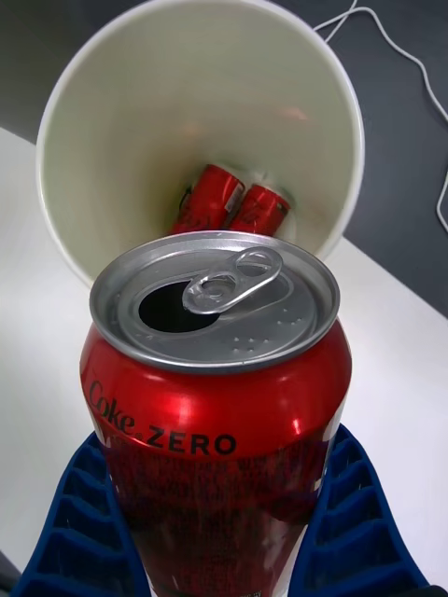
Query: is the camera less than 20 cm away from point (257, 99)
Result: no
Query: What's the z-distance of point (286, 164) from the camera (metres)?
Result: Approximately 0.342 m.
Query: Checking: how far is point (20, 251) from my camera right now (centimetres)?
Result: Its depth is about 50.8 cm.
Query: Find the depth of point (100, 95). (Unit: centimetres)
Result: Its depth is about 25.7 cm.
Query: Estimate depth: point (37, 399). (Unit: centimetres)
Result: Maybe 49.1 cm.
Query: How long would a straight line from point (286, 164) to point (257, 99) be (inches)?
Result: That's roughly 2.7 in.
